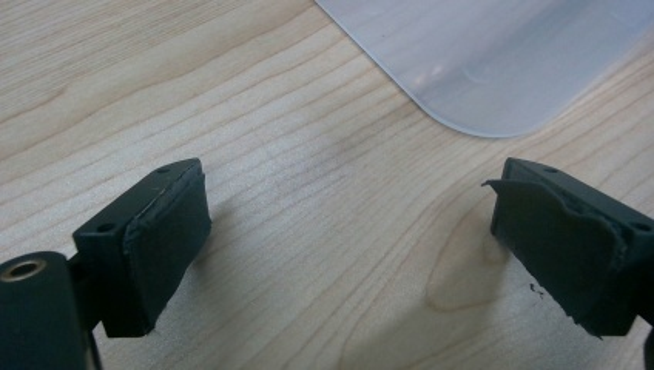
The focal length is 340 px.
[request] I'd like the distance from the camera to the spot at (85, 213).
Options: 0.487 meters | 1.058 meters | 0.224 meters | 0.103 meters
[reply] 0.103 meters
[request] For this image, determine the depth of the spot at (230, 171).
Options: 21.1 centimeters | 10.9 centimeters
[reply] 10.9 centimeters
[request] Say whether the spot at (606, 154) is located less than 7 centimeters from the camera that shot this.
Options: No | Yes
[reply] No
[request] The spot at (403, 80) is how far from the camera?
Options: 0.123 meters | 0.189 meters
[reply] 0.123 meters
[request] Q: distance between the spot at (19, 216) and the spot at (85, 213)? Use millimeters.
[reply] 20 millimeters
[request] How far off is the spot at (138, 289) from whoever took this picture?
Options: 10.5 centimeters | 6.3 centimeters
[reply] 6.3 centimeters
